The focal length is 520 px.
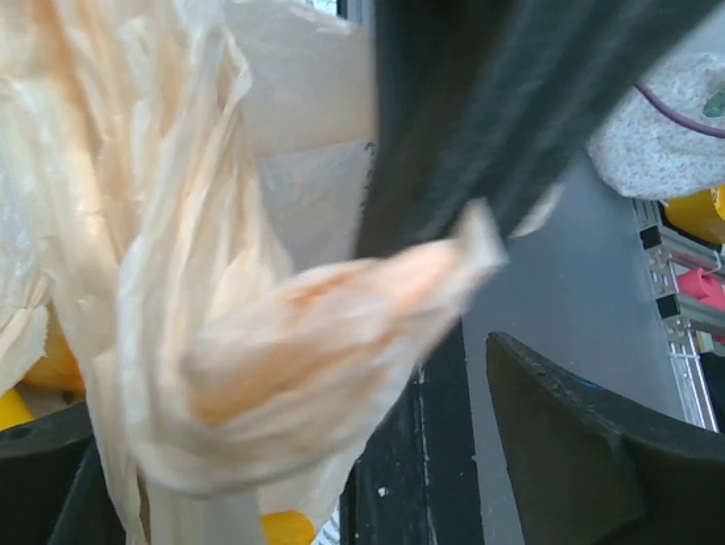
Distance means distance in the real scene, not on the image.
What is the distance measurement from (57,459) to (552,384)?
0.082m

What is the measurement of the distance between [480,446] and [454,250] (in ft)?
1.367

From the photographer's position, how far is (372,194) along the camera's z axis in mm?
77

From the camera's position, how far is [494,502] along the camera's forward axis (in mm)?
426

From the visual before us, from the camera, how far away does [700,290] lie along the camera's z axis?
769 mm

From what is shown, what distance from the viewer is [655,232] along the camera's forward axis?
0.744 metres

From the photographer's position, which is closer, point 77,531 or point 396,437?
point 77,531

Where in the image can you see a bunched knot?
(307,352)

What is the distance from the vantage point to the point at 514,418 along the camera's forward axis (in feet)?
0.385

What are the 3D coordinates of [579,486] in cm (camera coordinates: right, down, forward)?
(3.5, 3.4, 8.1)

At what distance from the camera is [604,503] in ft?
0.237

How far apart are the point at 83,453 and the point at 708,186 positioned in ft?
2.824

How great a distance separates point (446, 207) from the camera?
62mm

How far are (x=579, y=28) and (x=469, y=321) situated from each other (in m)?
0.444

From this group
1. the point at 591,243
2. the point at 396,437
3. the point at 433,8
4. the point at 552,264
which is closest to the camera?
the point at 433,8

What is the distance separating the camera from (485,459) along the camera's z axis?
43.7 centimetres

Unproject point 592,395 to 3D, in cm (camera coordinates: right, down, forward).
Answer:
(4.2, 2.2, 9.3)
